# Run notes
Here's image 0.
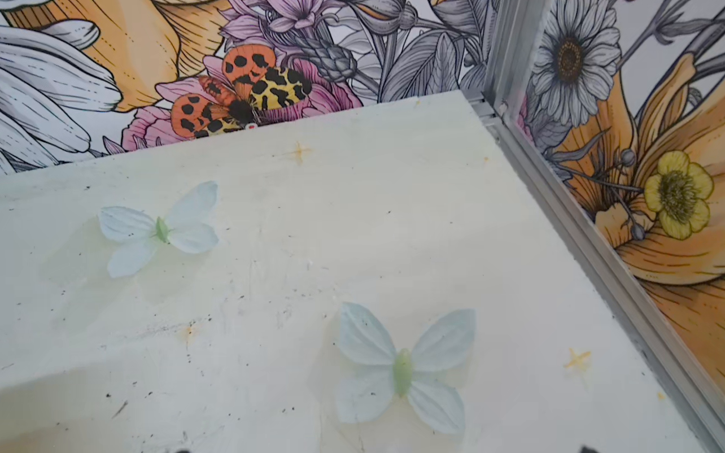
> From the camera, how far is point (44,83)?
14.7 inches
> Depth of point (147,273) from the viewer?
12.5 inches
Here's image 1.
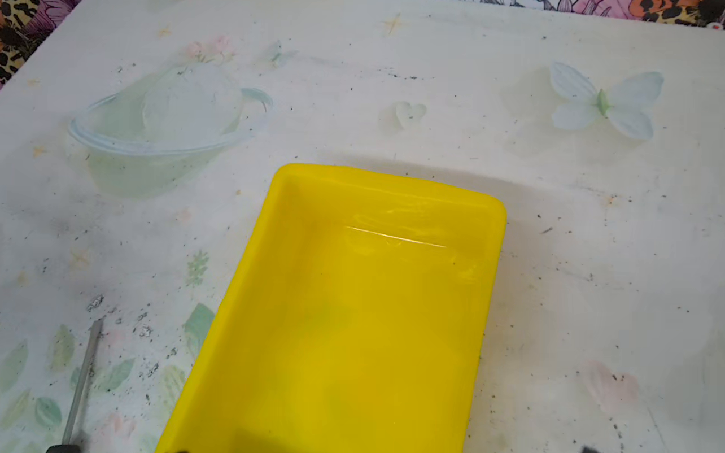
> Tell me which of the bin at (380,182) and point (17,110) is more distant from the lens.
point (17,110)
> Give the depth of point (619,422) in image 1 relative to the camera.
9.5 inches
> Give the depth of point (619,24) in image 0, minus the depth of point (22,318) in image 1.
-3.0 inches
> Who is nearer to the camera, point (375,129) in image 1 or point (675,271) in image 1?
point (675,271) in image 1
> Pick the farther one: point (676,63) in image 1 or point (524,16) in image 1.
point (524,16) in image 1
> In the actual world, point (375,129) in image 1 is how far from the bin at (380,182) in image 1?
5.1 inches
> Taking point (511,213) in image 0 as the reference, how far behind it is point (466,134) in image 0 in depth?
2.6 inches
